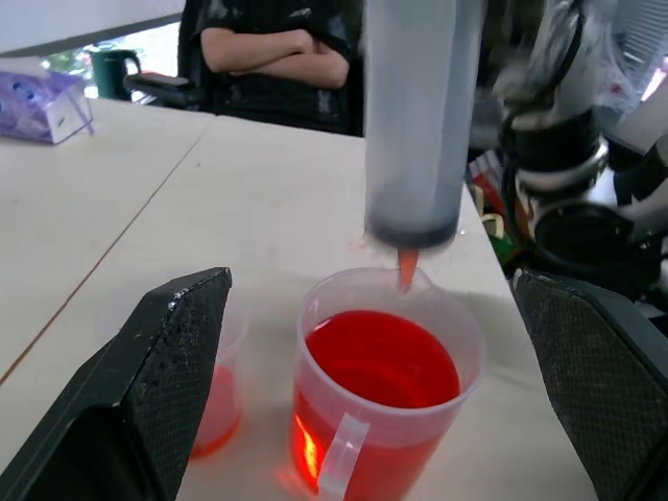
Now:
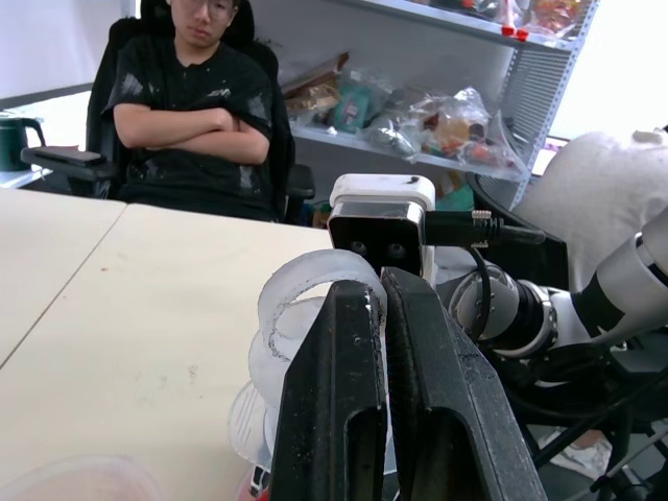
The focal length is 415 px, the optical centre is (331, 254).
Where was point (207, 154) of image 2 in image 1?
[287, 78]
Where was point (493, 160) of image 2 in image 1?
[595, 84]
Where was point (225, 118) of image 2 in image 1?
[306, 40]
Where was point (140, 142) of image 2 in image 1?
[225, 66]
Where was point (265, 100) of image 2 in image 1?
[345, 20]
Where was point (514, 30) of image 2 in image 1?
out of view
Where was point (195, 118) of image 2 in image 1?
[277, 40]
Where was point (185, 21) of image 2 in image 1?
out of view
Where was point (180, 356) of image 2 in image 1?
[264, 235]
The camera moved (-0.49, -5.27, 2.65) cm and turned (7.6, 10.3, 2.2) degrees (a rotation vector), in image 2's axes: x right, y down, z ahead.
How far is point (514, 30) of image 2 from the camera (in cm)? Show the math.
Match in image 1: out of view, so can't triangulate
Estimated depth ≈ 130.9 cm
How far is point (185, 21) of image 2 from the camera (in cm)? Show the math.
Match in image 1: out of view, so can't triangulate
Estimated depth ≈ 102.0 cm
